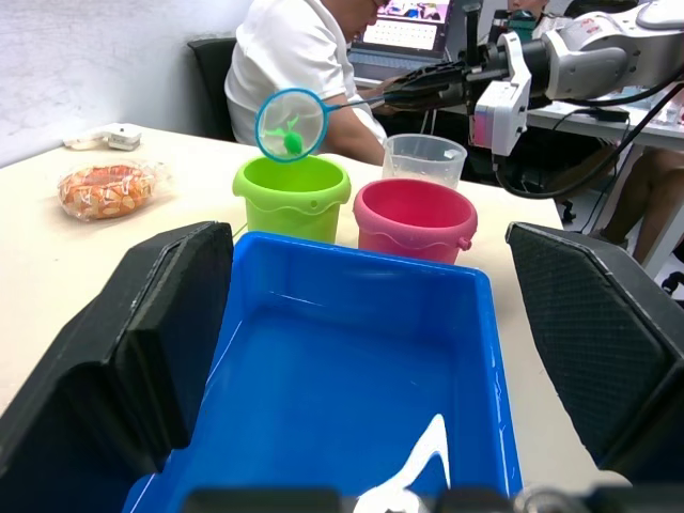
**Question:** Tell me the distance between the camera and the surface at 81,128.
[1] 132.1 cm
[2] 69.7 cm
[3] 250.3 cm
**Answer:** 2

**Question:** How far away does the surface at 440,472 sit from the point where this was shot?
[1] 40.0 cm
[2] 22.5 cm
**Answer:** 2

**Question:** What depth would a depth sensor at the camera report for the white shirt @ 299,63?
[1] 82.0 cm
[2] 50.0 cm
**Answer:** 1

